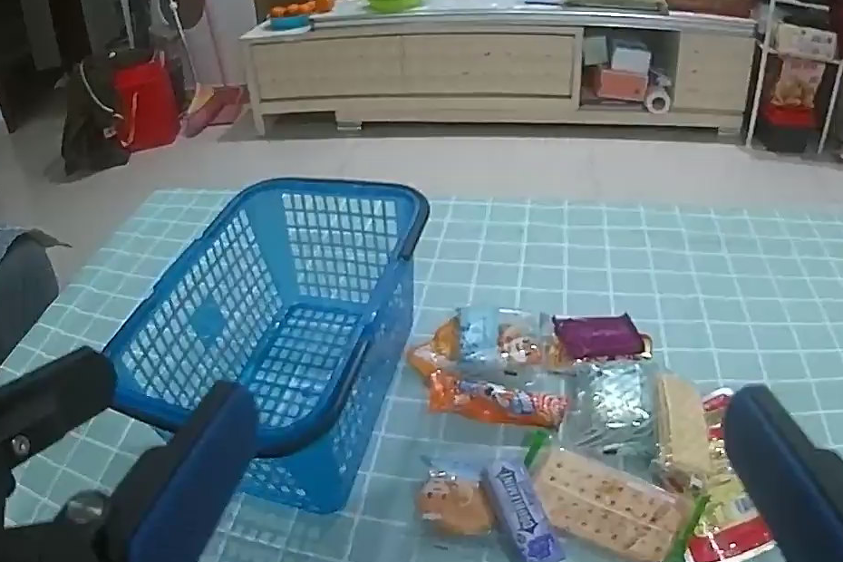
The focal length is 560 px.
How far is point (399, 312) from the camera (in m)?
0.408
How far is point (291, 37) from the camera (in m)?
1.611
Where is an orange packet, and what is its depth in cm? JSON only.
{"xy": [497, 396], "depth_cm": 38.9}
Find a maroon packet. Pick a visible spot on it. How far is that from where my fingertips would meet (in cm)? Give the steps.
Where the fingertips would meet: at (497, 381), depth ≈ 12.9 cm
Maroon packet: at (599, 337), depth ≈ 44.7 cm
Ahead = object depth − fingertip depth = 44.7 − 12.9 = 31.8 cm
Right of the fingertips ≈ 8.6 cm
Down from the fingertips ≈ 5.4 cm
Distance = √(ahead² + right² + down²) = √(31.8² + 8.6² + 5.4²) = 33.4 cm
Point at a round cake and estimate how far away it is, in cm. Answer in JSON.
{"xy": [453, 505], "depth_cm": 32.0}
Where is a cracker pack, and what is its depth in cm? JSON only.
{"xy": [605, 505], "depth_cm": 32.1}
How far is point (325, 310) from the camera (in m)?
0.501
